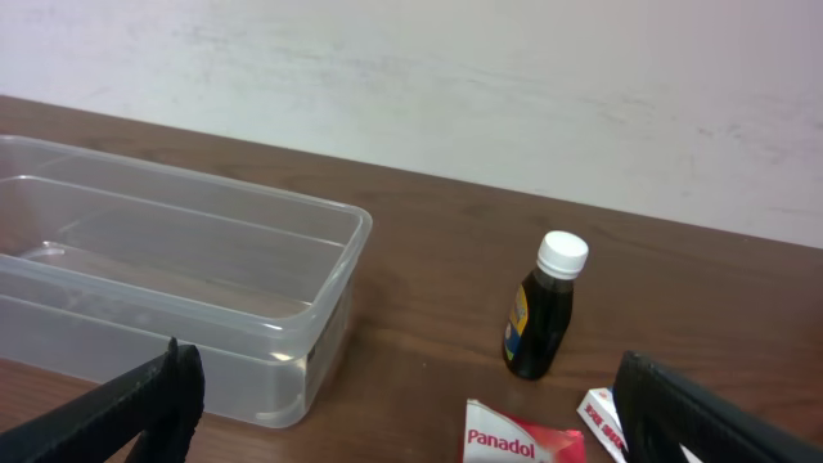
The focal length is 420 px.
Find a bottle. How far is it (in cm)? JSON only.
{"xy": [542, 310], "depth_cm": 28.7}
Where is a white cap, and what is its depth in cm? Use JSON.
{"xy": [563, 250], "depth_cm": 27.0}
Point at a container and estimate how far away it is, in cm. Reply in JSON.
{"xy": [156, 251], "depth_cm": 35.1}
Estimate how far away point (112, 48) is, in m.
0.588
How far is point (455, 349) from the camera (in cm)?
33.8
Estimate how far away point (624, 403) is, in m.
0.092
